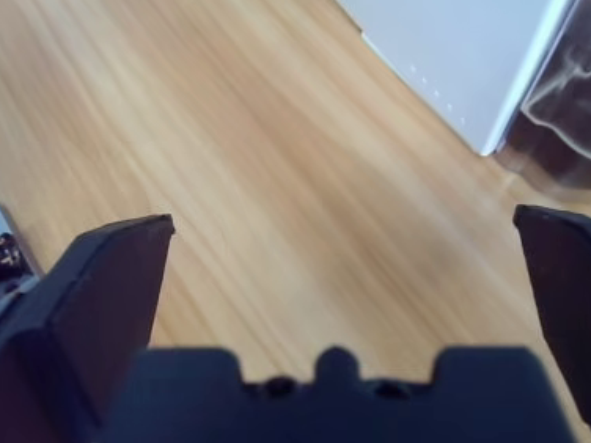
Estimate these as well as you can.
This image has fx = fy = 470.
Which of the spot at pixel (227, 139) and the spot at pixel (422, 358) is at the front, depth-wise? the spot at pixel (422, 358)
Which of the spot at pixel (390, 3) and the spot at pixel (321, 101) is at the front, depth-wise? the spot at pixel (390, 3)
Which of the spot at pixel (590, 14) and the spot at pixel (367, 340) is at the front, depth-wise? the spot at pixel (590, 14)
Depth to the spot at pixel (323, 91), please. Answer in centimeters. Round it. 33 cm
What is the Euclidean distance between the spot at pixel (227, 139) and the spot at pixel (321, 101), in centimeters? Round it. 7 cm
